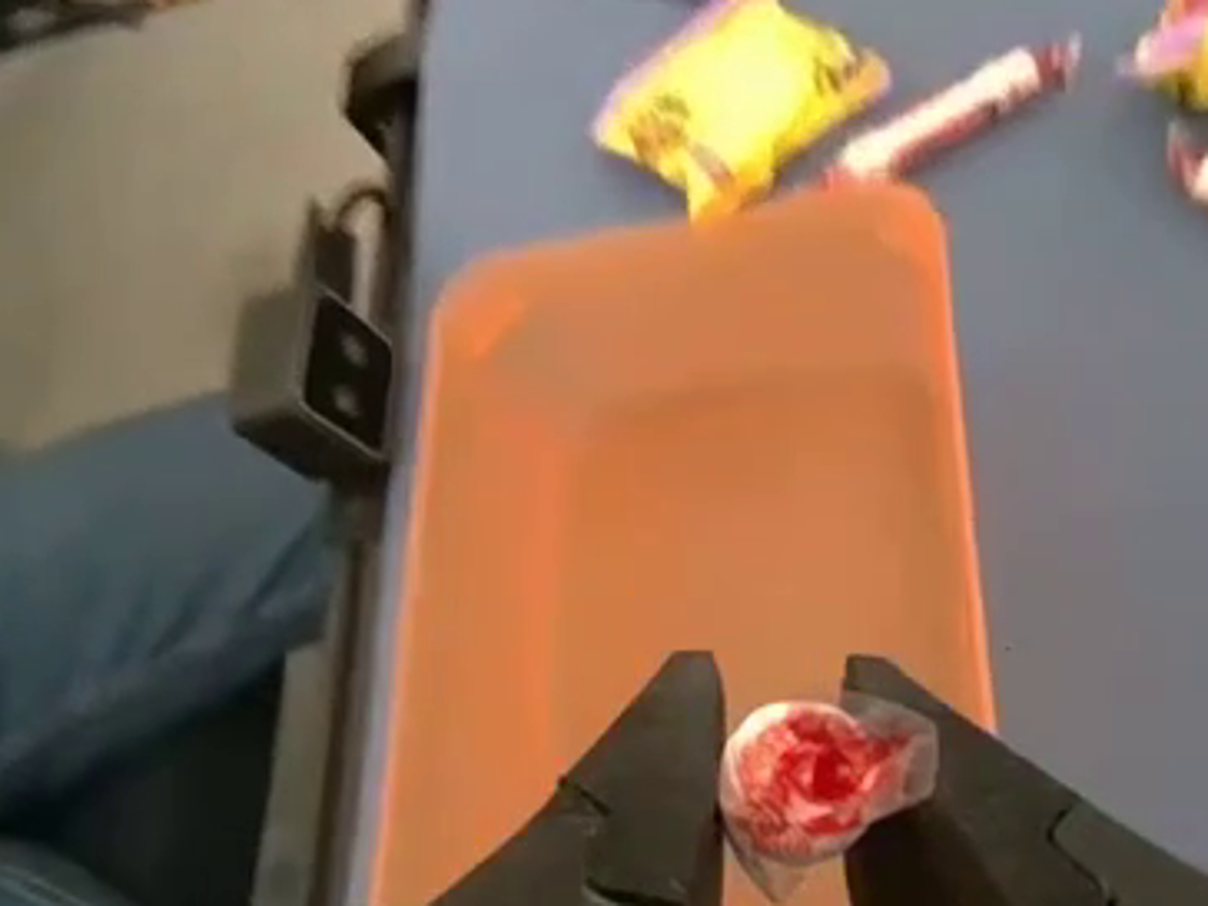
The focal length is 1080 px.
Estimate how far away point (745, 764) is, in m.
0.078
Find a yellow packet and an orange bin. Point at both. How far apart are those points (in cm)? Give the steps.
Yellow packet: pixel (758, 77), depth ≈ 32.9 cm
Orange bin: pixel (691, 453), depth ≈ 30.8 cm
Offset across the image ≈ 11.8 cm
Depth offset = 32.9 - 30.8 = 2.1 cm
Distance = √(offset across the image² + depth offset²) = √(11.8² + 2.1²) = 12.0 cm
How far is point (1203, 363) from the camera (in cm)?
27.4
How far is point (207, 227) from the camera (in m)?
1.654
